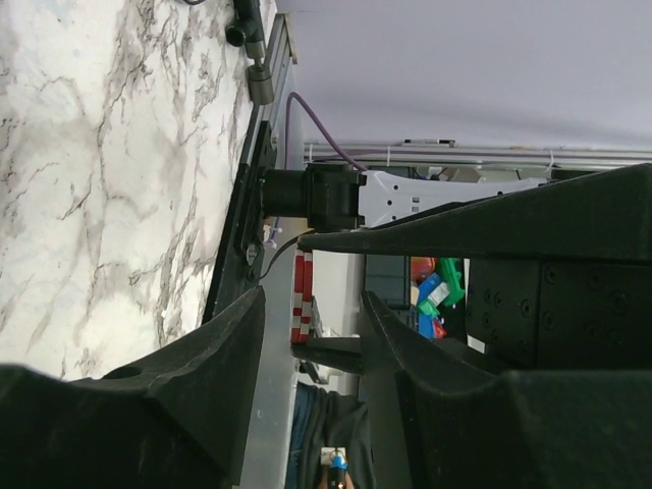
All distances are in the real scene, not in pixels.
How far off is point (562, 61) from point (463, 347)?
694mm

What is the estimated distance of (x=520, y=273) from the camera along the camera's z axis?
144mm

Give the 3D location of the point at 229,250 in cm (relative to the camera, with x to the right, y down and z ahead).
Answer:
(-11.1, 0.1, 44.6)

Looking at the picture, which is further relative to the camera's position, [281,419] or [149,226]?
[281,419]

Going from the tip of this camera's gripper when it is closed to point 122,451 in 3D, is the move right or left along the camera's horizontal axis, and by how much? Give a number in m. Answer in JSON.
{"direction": "left", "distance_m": 0.020}

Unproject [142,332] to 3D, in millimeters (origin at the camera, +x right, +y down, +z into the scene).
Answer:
(-129, 58, 275)

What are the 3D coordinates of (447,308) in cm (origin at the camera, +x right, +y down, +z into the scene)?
(78.7, 38.8, 263.5)

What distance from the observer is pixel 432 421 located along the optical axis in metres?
0.050

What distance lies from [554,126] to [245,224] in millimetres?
666

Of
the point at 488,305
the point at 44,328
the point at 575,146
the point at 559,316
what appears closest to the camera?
the point at 559,316

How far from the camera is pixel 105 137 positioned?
226 mm

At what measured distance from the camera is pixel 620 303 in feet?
0.341

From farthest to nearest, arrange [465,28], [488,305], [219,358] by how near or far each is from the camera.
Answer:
1. [465,28]
2. [488,305]
3. [219,358]

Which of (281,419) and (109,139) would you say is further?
(281,419)

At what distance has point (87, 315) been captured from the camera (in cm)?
21.9

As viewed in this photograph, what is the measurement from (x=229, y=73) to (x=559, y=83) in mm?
589

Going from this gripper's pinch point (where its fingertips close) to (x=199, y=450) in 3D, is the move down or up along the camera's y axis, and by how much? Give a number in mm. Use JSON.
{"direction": "down", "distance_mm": 17}

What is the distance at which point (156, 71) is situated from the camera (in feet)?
0.905

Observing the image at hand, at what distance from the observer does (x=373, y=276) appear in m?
2.543

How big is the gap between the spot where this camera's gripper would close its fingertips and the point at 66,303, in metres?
0.139

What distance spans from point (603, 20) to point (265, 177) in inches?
21.88

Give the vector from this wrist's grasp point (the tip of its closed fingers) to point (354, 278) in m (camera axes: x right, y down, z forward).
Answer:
(0.169, 0.170, 2.434)

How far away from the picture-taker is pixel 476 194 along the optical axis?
1.405 ft

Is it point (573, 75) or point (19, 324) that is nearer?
point (19, 324)

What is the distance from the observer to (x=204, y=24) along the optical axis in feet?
1.142

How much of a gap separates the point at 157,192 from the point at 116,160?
5.0cm

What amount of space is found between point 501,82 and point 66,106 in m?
0.705
